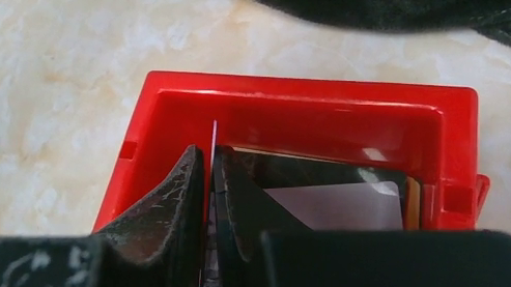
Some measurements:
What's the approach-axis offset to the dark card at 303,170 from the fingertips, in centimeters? 2.0
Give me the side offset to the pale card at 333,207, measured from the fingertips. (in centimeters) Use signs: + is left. -4.9
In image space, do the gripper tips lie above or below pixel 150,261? above
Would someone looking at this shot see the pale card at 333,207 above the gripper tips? no
